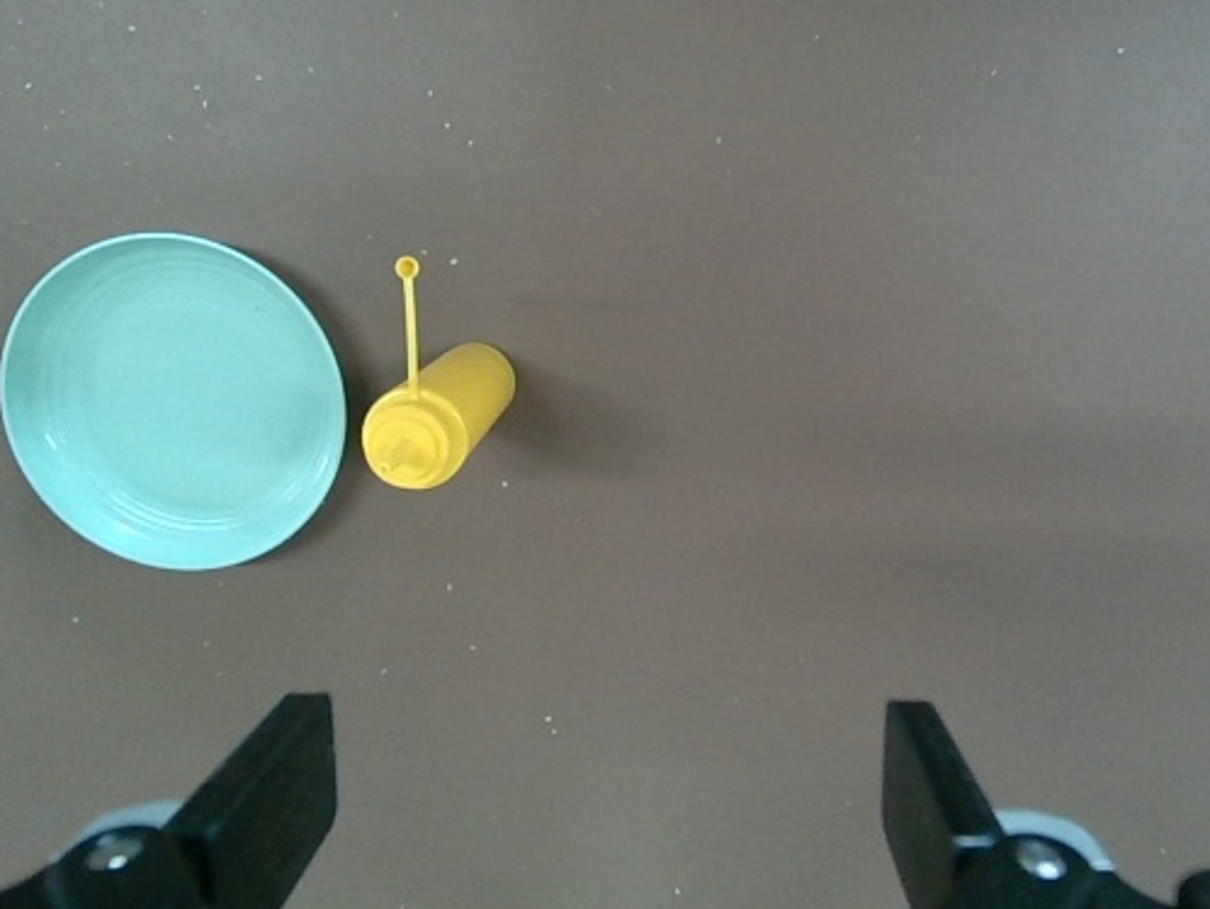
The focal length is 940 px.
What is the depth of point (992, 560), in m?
0.585
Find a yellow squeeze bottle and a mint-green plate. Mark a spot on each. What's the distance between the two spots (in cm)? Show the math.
Yellow squeeze bottle: pixel (426, 424), depth ≈ 41.4 cm
Mint-green plate: pixel (168, 380), depth ≈ 55.4 cm
Difference in the image plane ≈ 19.2 cm
Depth difference = 55.4 - 41.4 = 14.0 cm
Distance = sqrt(difference in the image plane^2 + depth difference^2) = sqrt(19.2^2 + 14.0^2) = 23.8 cm
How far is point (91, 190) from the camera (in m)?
0.539
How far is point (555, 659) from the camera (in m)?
0.594
